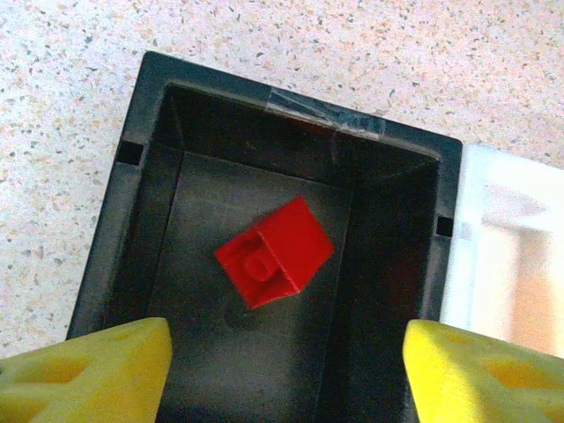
Q1. Determine the axial distance between the fingertips and the black bin at column 132, row 203.
A1. It's 2.6 cm.

Q2. Relative to the gripper, is the black bin at column 132, row 203 on the left? Yes or no?
A2. yes

Q3. From the wrist camera's point of view, how high or low is the black bin at column 132, row 203 relative to the gripper's aim?
A3. Approximately 2.7 cm up.

